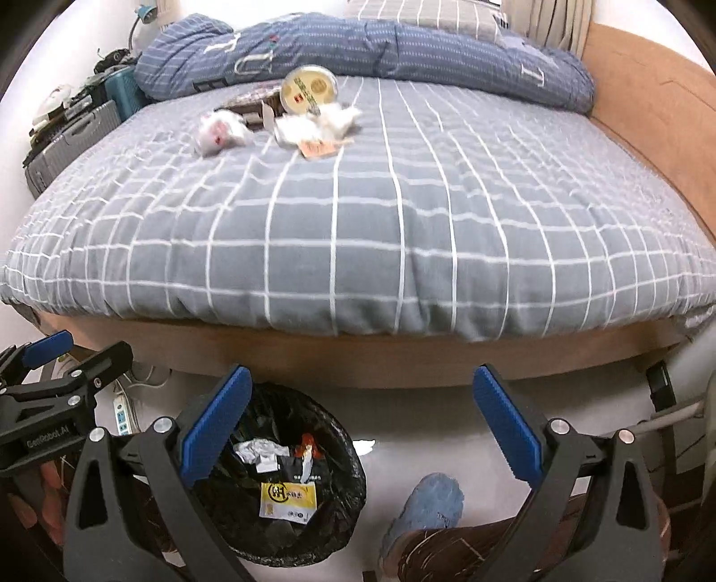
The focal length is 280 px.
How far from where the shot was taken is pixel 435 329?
21.3 cm

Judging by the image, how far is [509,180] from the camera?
267 millimetres

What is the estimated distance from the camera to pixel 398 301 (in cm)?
19.7

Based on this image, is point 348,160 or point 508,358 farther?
point 508,358

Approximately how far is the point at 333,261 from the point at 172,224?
0.154 metres

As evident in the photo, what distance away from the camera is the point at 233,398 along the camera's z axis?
9.2cm

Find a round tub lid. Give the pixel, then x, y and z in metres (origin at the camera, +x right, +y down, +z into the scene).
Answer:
(310,88), at (-0.078, -0.293, 0.314)

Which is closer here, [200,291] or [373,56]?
[200,291]

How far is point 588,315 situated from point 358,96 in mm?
574

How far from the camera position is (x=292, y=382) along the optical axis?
37.0 cm

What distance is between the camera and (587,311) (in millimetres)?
201

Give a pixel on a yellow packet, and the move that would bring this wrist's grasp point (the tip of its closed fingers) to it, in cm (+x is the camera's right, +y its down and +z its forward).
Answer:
(289, 497), offset (-14.2, 34.8, 26.8)

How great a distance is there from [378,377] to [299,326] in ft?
0.581

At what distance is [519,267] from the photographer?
199 millimetres

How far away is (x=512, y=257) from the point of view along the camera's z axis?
0.655ft

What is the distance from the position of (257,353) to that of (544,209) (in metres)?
0.351

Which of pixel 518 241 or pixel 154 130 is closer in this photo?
pixel 518 241

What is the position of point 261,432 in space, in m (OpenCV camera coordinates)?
(-0.195, 0.265, 0.444)

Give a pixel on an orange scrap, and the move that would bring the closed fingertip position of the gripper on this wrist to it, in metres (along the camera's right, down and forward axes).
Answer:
[317, 147], offset (-0.050, -0.188, 0.131)

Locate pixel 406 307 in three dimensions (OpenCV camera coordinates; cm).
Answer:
(3.1, 1.2, 20.0)
